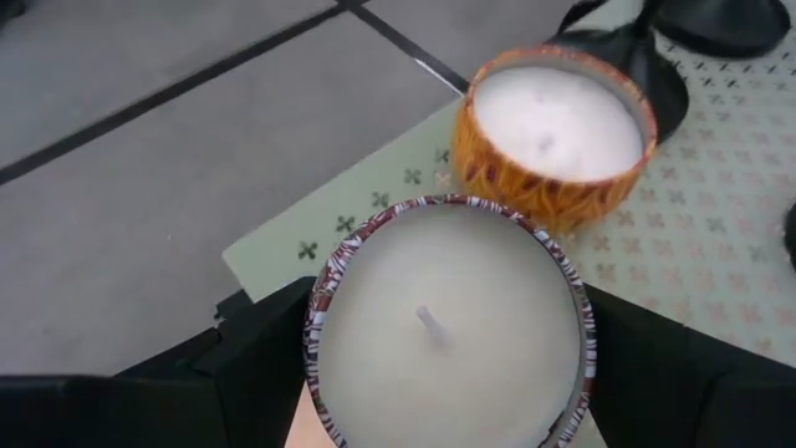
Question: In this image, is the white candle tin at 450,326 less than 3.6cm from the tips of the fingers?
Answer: Yes.

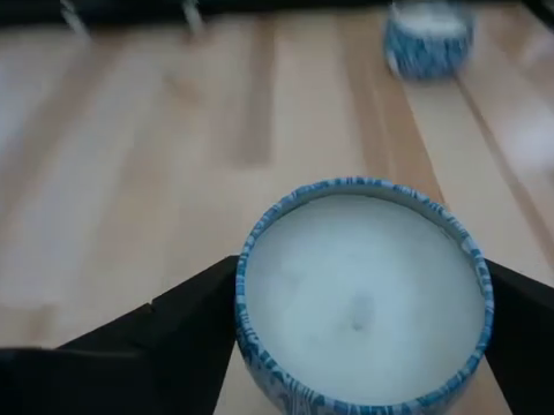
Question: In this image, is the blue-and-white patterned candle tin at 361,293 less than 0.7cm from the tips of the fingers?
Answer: No.

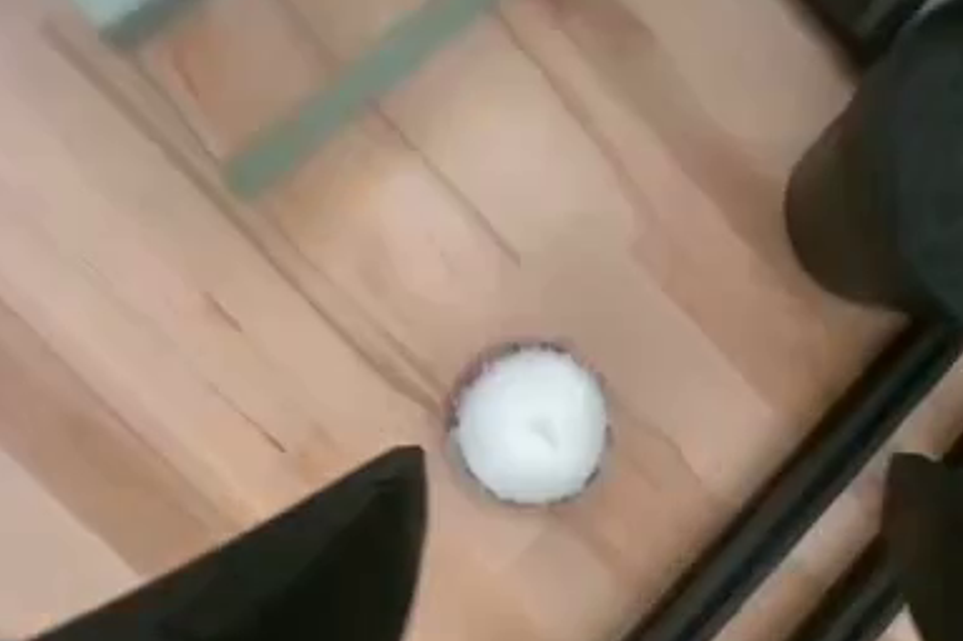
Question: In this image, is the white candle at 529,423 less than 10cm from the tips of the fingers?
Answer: No.

